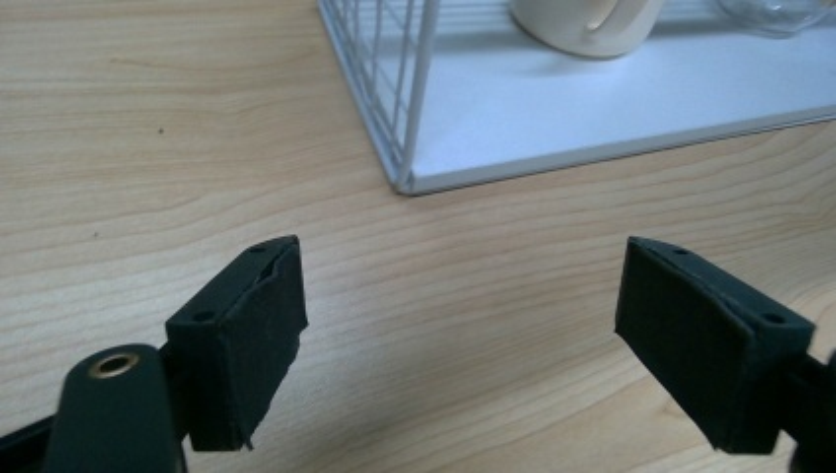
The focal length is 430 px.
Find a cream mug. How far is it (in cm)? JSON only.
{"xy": [600, 28], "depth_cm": 22.0}
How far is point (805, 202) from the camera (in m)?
0.221
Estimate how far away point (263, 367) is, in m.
0.075
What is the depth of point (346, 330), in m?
0.148
